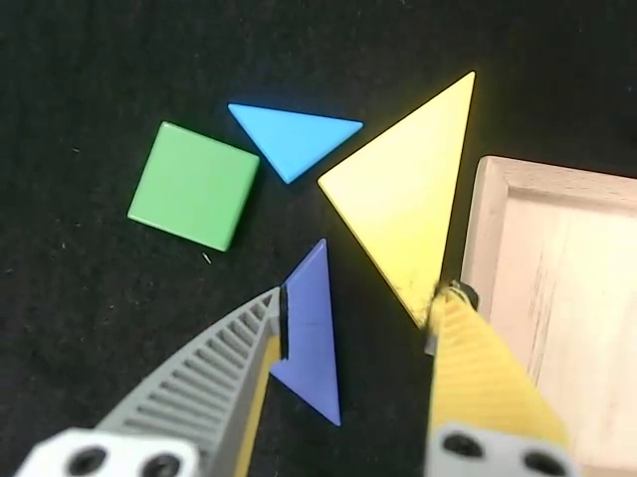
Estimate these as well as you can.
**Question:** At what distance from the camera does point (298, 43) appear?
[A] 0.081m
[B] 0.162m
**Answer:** [B]

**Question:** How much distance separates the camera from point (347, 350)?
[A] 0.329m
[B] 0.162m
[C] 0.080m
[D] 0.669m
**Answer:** [B]

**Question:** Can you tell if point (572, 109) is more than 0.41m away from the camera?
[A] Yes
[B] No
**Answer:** [B]

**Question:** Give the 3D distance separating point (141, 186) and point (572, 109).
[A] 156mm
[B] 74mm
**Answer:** [A]

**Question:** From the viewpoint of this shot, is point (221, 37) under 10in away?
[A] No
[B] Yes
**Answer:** [B]

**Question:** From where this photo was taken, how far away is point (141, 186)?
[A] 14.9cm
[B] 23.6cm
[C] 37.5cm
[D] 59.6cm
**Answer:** [A]

